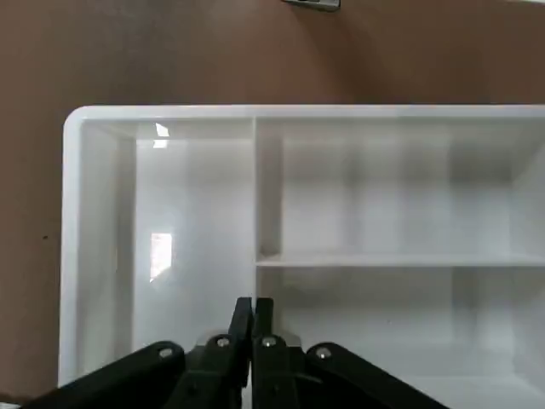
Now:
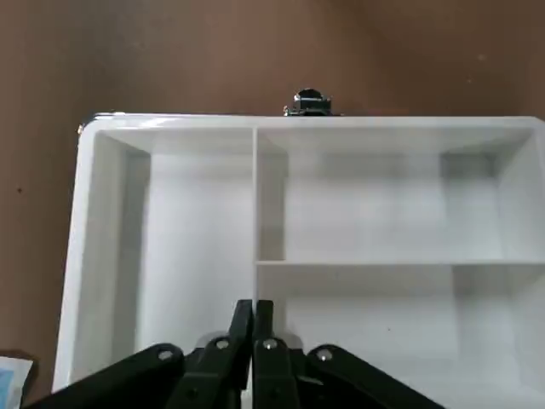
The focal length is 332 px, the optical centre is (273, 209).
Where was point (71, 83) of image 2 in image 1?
hidden
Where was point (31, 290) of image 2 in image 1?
[50, 336]
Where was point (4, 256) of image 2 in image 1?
[27, 302]
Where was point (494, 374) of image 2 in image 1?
out of view
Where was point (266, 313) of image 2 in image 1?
on the gripper
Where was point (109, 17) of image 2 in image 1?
[149, 84]
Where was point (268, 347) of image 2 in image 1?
on the gripper
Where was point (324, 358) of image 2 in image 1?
on the gripper
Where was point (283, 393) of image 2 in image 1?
on the gripper
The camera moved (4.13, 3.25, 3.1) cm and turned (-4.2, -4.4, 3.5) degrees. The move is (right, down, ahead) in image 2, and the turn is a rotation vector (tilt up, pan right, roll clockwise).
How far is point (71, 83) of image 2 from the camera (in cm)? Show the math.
In image 1: hidden, so can't triangulate
Depth by eye ≈ 29.2 cm
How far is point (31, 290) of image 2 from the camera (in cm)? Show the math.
In image 1: (50, 336)
Lens distortion: small
Corrected for the turn = (50, 336) rotated by (4.2, 4.4, -3.5) degrees = (97, 315)
Parallax in x = 97 − 31 = 66 px
Pixels from centre = 97 − 273 = -176 px
Depth = (focal length × move right − pixels from centre × move ahead) / parallax = (332 × 4.13 − (-176) × 3.1) / 66 = (1371.16 − (-545.6)) / 66 = 1916.76 / 66 = 29.0 cm
